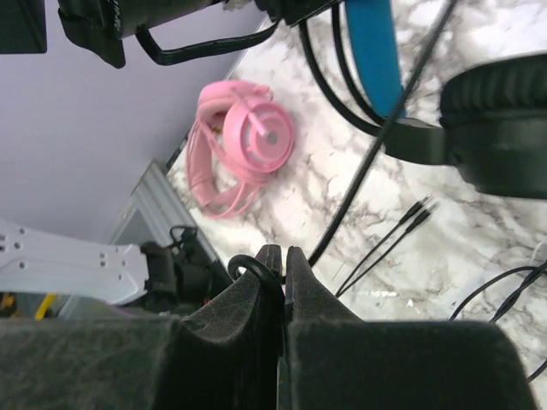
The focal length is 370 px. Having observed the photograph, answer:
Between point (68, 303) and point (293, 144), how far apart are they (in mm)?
676

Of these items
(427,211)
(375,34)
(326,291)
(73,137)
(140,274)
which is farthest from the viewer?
(73,137)

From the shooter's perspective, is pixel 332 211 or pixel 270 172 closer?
pixel 332 211

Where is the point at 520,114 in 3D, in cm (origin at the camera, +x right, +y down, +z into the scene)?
(9.3, -3.4, 13.4)

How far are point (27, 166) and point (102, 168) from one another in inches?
4.62

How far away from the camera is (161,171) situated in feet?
2.464

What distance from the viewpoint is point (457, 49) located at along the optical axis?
41.9cm

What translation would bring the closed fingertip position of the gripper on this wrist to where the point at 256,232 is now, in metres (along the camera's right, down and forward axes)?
(-0.029, 0.022, 0.413)

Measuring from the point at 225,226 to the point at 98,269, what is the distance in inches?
8.75

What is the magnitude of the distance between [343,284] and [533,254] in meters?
0.210

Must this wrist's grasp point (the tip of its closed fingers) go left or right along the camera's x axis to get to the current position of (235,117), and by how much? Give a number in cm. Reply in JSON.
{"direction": "left", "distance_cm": 5.3}

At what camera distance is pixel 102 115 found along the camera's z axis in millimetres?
647

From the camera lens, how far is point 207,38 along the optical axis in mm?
651

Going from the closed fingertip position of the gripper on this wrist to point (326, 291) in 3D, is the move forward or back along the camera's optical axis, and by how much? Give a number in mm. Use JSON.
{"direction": "back", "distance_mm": 55}

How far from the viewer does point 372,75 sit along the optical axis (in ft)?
0.708

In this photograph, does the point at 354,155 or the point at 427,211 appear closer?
the point at 427,211

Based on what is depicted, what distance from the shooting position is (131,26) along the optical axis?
6.18 inches

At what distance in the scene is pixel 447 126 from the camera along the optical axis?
0.169 meters

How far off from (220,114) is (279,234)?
0.188 m

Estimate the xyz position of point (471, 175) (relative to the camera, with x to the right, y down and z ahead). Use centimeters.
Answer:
(8.9, -1.3, 16.0)

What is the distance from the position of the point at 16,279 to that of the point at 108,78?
0.376 m

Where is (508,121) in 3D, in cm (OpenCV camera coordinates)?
(9.1, -3.2, 13.7)

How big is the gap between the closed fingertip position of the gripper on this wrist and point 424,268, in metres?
0.304

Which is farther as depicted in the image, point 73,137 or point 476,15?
point 73,137

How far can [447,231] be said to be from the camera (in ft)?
1.288

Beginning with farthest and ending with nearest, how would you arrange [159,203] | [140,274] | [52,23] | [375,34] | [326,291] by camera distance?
[159,203] > [52,23] > [140,274] > [375,34] > [326,291]

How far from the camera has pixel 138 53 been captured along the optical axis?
61.2cm
